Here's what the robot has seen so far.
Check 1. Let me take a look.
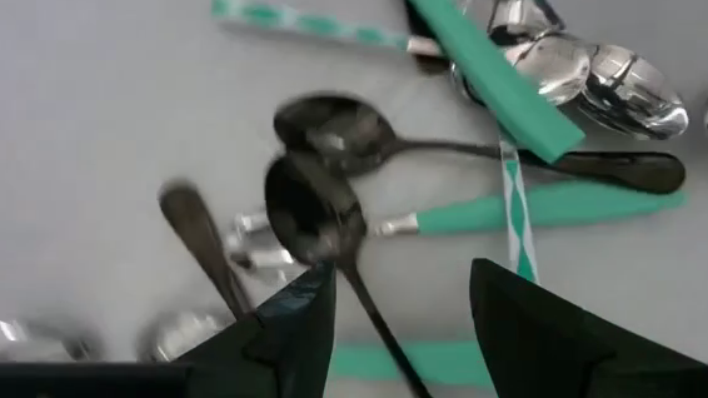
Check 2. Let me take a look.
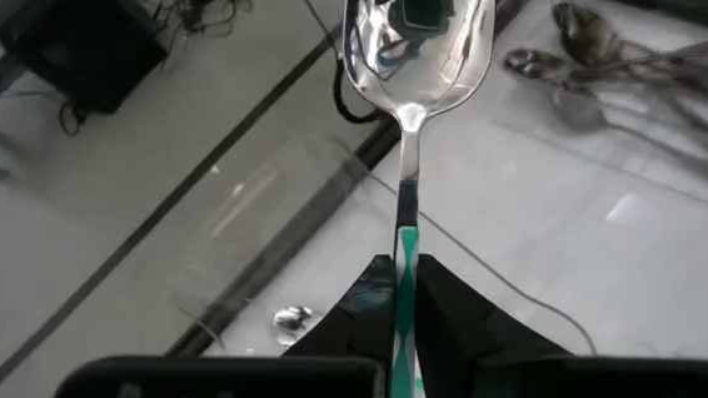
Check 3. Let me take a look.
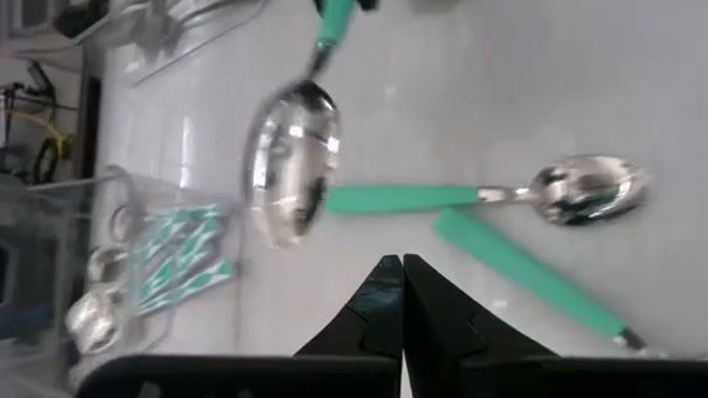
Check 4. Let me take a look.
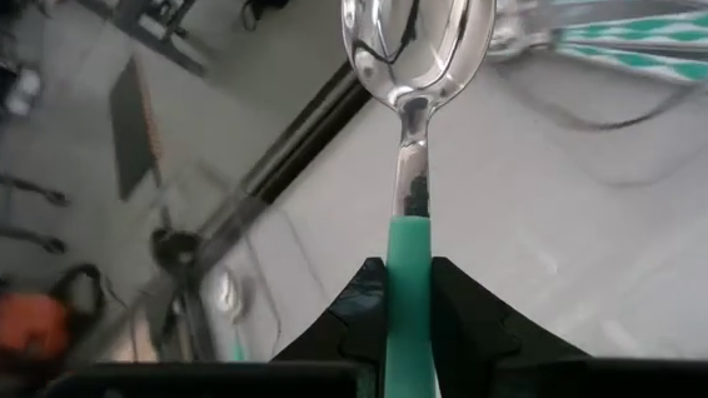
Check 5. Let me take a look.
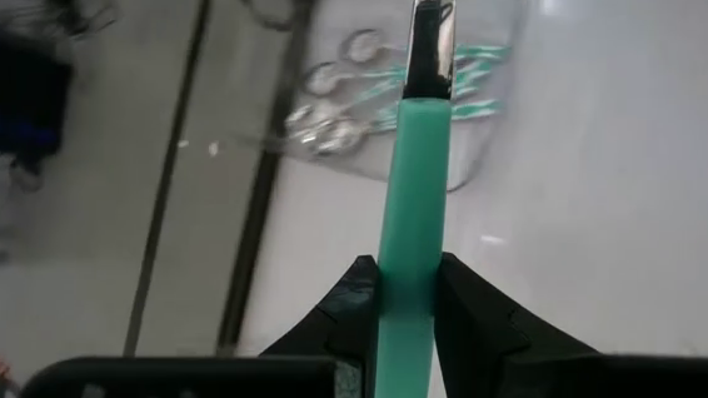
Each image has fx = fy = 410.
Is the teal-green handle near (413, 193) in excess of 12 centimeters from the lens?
No.
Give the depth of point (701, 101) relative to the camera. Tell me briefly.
Estimated at 31.9 centimeters.
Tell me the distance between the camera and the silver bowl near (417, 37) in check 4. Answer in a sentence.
The camera is 10.4 centimeters from the silver bowl near (417, 37) in check 4.
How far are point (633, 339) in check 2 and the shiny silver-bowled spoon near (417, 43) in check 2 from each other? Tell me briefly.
28.4 centimeters
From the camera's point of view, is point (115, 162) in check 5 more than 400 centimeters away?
No.
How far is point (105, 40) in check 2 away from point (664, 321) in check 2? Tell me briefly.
239.6 centimeters
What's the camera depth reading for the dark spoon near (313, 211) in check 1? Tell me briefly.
Somewhere near 17.1 centimeters.
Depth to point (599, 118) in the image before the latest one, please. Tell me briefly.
27.3 centimeters.
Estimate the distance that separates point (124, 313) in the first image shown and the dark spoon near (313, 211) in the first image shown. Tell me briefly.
About 10.5 centimeters, straight-line.
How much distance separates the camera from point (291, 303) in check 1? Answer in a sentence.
Point (291, 303) in check 1 sits about 7.6 centimeters away.
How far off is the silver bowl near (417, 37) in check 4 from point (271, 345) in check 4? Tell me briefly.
Close to 34.9 centimeters.
